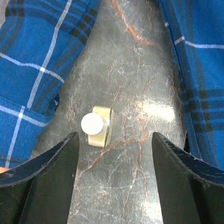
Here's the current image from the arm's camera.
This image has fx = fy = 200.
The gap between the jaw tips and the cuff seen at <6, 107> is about 0.091 meters.
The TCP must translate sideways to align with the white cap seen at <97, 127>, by 0.013 meters to the left.
